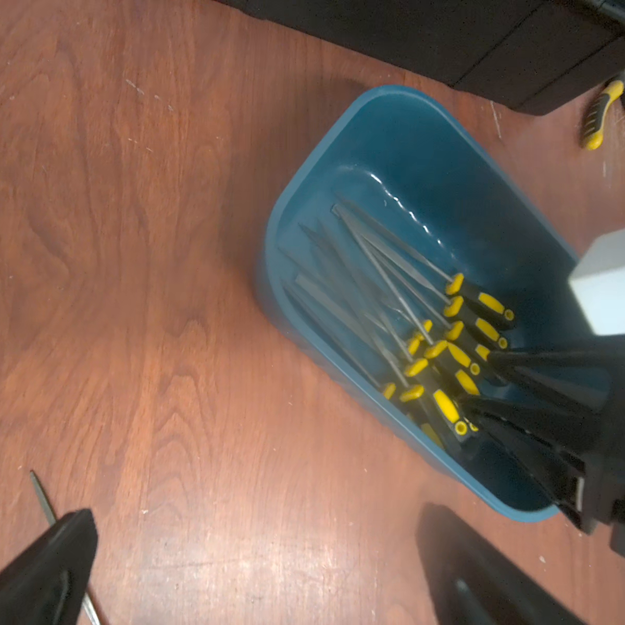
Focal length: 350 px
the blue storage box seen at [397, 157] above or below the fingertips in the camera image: Above
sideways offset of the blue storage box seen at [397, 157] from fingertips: Right: 3.9 in
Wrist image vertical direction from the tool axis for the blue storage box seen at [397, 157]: Up
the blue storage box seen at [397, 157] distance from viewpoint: 9.9 in
